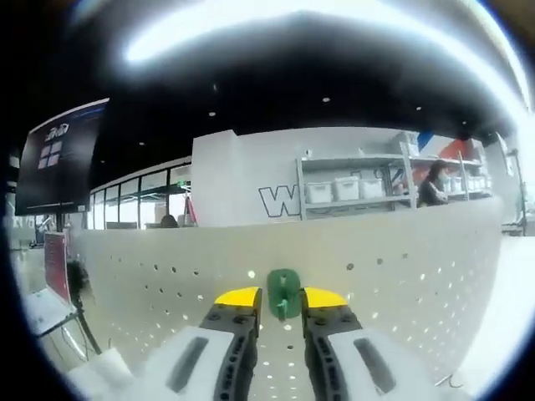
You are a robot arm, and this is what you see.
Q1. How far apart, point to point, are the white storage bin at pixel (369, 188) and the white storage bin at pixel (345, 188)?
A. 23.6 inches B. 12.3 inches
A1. B

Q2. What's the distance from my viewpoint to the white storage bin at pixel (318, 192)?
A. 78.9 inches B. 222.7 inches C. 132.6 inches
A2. A

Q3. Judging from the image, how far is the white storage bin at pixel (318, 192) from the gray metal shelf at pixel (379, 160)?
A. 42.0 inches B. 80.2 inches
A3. A

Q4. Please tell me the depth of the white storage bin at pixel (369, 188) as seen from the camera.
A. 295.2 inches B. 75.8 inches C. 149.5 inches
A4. B

